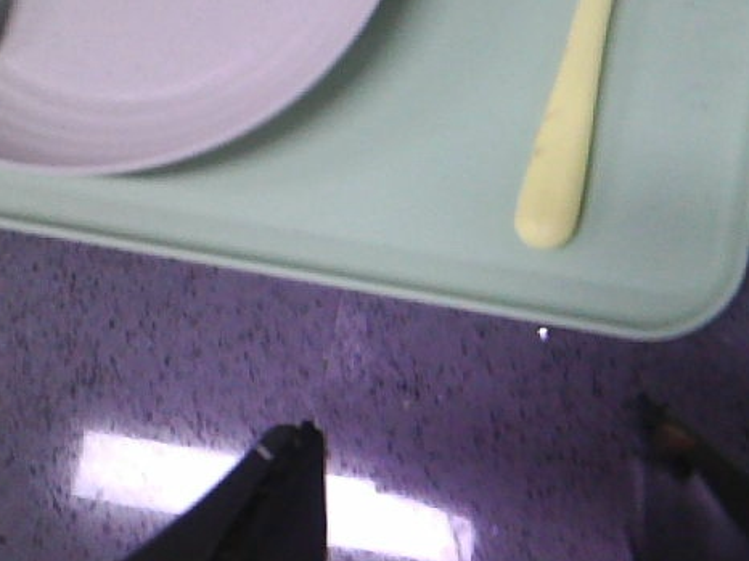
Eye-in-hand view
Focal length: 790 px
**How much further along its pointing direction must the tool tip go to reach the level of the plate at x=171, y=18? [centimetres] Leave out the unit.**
22.0

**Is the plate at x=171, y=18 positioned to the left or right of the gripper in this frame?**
left

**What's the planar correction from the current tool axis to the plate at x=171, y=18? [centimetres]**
11.5 to the left, 5.1 up

